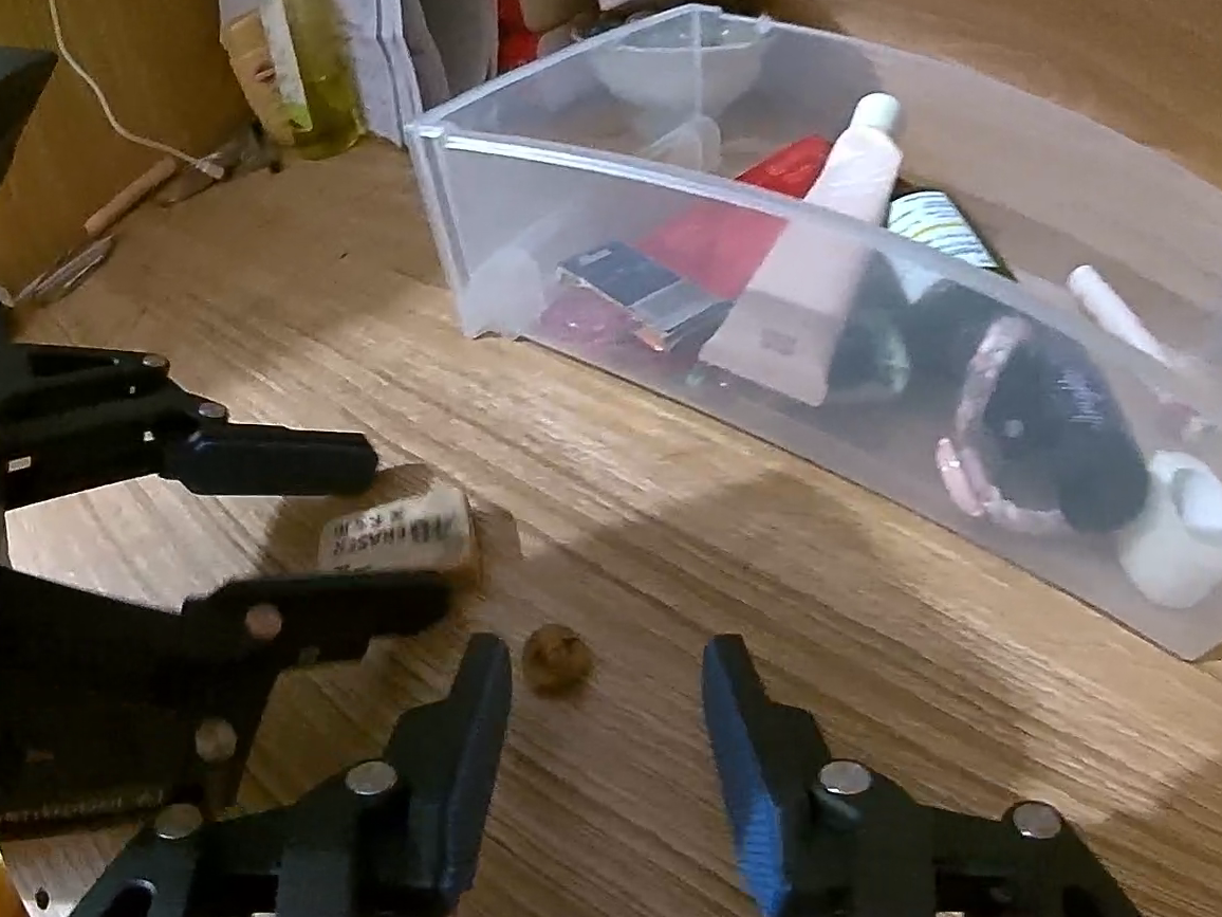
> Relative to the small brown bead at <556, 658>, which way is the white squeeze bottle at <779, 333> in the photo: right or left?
right
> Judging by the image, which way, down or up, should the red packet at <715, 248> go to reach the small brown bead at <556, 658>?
down
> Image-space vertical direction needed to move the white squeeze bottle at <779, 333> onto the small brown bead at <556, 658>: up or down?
down
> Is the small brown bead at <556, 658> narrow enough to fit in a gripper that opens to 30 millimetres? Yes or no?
Yes
